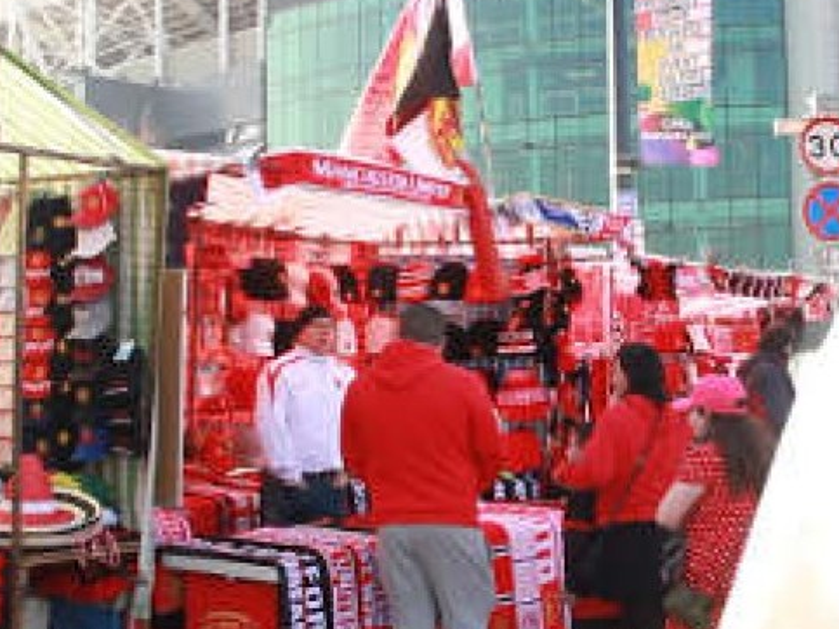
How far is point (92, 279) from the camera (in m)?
5.832
